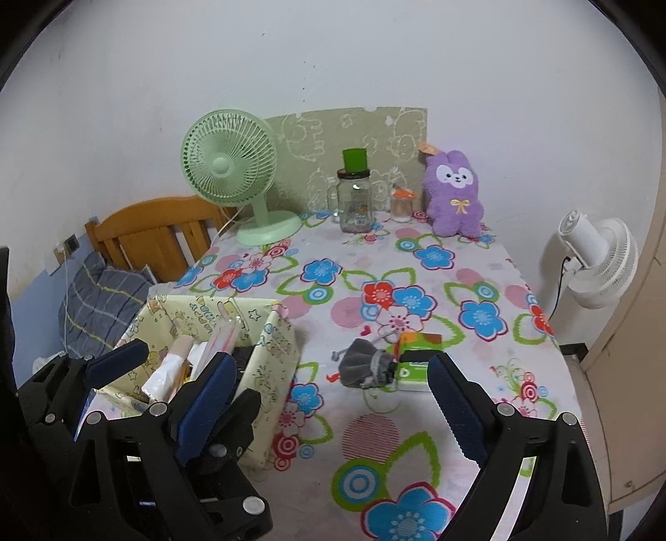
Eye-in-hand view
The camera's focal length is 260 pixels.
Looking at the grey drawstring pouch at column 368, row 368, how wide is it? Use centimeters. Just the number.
6.3
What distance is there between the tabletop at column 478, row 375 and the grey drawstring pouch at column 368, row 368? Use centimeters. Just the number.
14.1
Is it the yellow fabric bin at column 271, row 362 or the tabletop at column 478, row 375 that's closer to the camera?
yellow fabric bin
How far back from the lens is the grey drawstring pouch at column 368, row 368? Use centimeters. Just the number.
25.8
